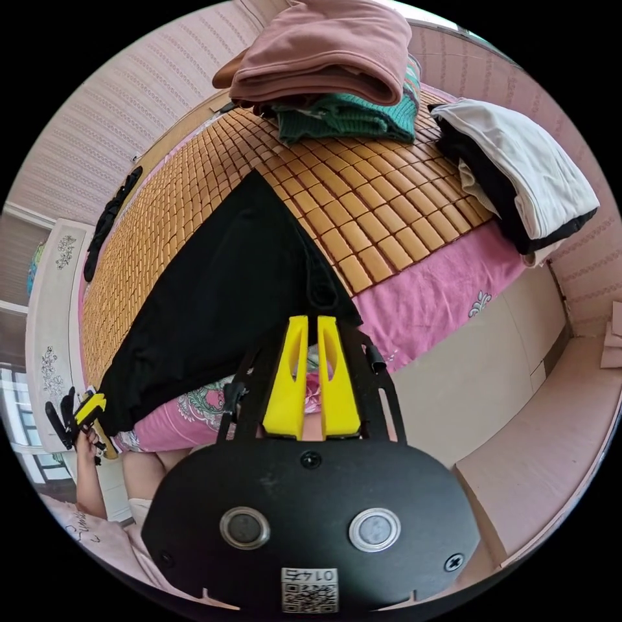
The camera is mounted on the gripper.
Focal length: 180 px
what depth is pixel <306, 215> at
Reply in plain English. The estimated depth of pixel <306, 215> from the camera is 20.6 centimeters.
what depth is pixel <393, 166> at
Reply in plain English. The estimated depth of pixel <393, 166> from the camera is 17.9 centimeters.
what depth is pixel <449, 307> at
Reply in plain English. The estimated depth of pixel <449, 307> from the camera is 16.2 centimeters.
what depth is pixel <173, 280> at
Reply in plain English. The estimated depth of pixel <173, 280> from the camera is 24.8 centimeters.
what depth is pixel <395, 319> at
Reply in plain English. The estimated depth of pixel <395, 319> from the camera is 17.1 centimeters.
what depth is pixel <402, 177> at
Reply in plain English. The estimated depth of pixel <402, 177> from the camera is 17.5 centimeters.
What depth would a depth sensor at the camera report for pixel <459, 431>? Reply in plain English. Pixel <459, 431> has a depth from the camera of 51.1 centimeters.
